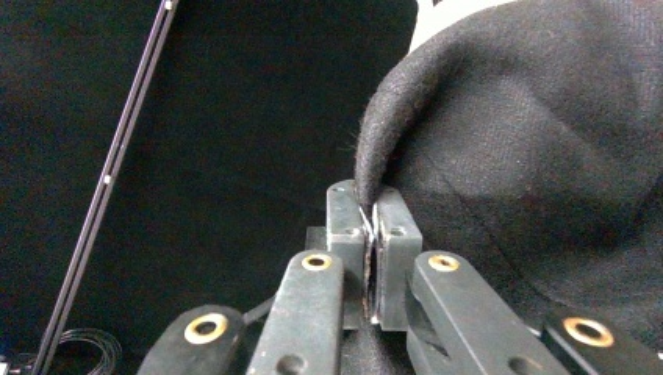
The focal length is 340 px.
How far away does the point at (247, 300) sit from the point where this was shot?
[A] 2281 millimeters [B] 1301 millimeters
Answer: [B]
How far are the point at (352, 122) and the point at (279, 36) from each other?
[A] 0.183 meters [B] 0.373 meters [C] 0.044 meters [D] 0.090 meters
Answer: [B]
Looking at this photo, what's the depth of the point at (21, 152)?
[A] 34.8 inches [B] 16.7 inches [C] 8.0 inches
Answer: [A]
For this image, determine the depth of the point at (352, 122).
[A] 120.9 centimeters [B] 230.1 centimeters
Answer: [A]
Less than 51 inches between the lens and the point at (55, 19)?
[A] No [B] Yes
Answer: [B]
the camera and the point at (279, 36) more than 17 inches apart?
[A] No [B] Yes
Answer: [B]
